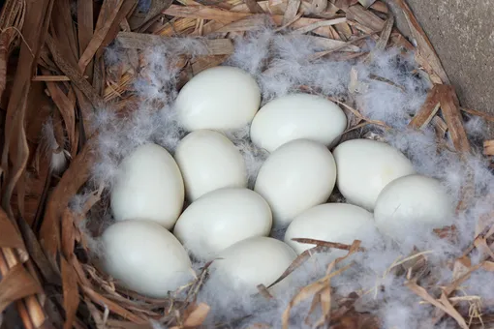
Along its longest axis, how long is the white egg located at (223, 221)?
(1) 12.8 cm
(2) 3.0 cm
(3) 6.2 cm
3
From the camera, how far is the clutch of eggs?
(1) 150.6 cm
(2) 223.6 cm
(3) 68.3 cm
(4) 101.4 cm
3
Of the dried leaf located at (159, 40) and the clutch of eggs, name the bigger one.
(1) the clutch of eggs
(2) the dried leaf
1
